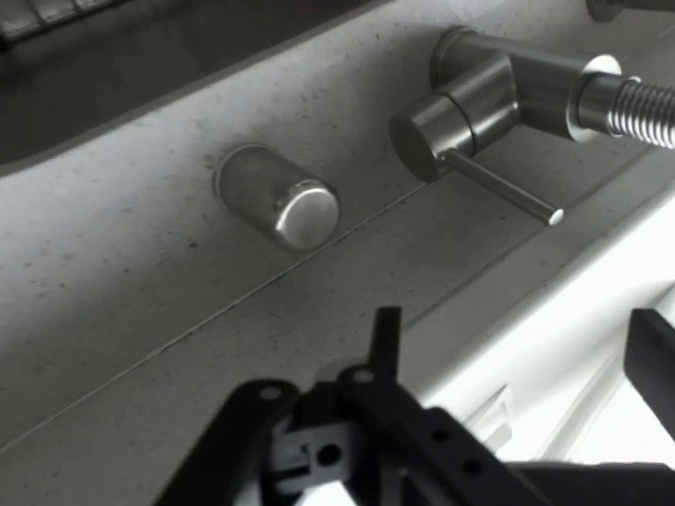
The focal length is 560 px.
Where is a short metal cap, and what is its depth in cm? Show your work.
Pixel: (278, 199)
Endpoints: (256, 230), (298, 166)
Apparent size = √((298 - 256)² + (230 - 166)²) = 77 px
Actual size ≈ 4.0 cm
Distance from the camera = focal length · actual size / apparent size = 560 · 4.0 / 77 = 29.1 cm
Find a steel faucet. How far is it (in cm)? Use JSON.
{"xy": [540, 83], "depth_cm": 31.4}
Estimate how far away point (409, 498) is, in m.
0.10
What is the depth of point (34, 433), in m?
0.31
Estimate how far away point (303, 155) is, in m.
0.35
